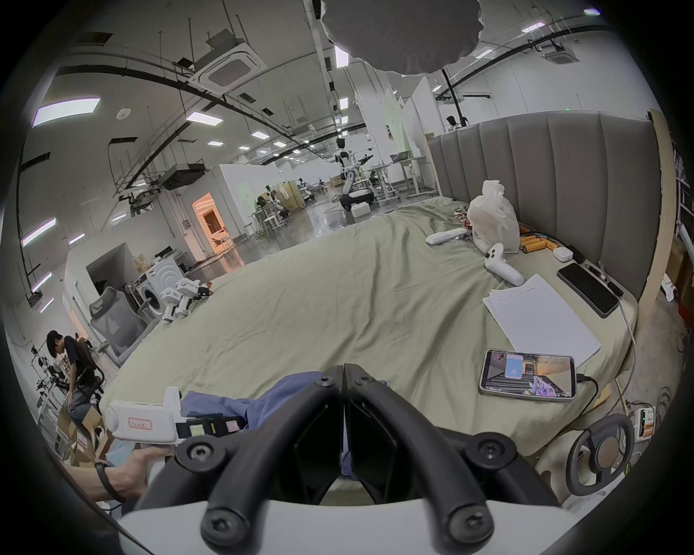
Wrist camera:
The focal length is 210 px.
Prompt: Camera distance of the spot at (225, 267)?
A: 894.1 cm
B: 424.6 cm
C: 1882.6 cm
D: 3963.9 cm
Response: B

Prompt: How far from the camera would you say the spot at (416, 120) is?
A: 266.4 cm
B: 407.5 cm
C: 174.2 cm
D: 623.1 cm
Response: A

Prompt: Under 140 cm from the camera, the spot at (181, 323)?
A: Yes
B: No
Response: A

Prompt: I need to know which of the spot at (393, 233) and the spot at (464, 241) is farther from the camera.
A: the spot at (464, 241)
B: the spot at (393, 233)
Response: B

Prompt: What's the spatial distance between the spot at (416, 120) and the spot at (393, 233)?
A: 323.7 cm
B: 171.5 cm
Response: A

Prompt: closer one? the spot at (249, 146) / the spot at (482, 265)
A: the spot at (249, 146)
B: the spot at (482, 265)
Response: B

Prompt: Length of the straight line joining the spot at (225, 267) and the spot at (482, 265)?
A: 235.2 cm
B: 496.8 cm
Response: B

